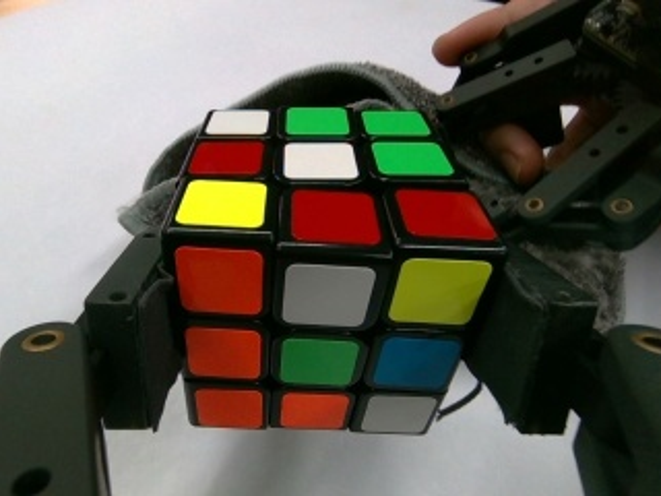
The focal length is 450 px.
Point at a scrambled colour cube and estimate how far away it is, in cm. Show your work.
Pixel: (329, 207)
Endpoints: (165, 264), (497, 275)
Apparent size = sqrt((497 - 165)^2 + (275 - 264)^2) = 332 px
Actual size ≈ 5.5 cm
Depth = focal length * actual size / apparent size = 450 * 5.5 / 332 = 7.5 cm
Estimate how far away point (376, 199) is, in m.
0.081
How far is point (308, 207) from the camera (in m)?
0.078
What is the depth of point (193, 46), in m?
0.335
